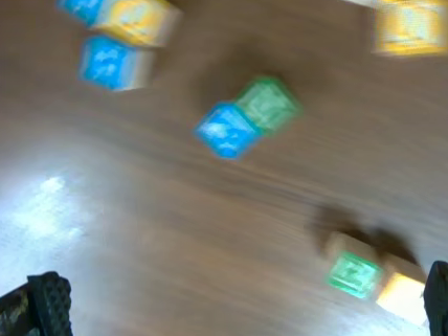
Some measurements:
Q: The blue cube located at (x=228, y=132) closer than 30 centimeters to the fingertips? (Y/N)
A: Y
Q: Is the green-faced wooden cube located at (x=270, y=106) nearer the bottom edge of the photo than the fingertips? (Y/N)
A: N
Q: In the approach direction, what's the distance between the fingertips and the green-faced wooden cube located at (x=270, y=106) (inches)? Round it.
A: Around 6 inches
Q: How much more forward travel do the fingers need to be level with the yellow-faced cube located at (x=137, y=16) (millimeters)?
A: Around 173 millimeters
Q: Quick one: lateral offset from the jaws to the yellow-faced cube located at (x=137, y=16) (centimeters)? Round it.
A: Left by 6 centimeters
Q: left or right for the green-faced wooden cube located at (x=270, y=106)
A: Right
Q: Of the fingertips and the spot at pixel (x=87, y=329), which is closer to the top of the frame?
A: The fingertips
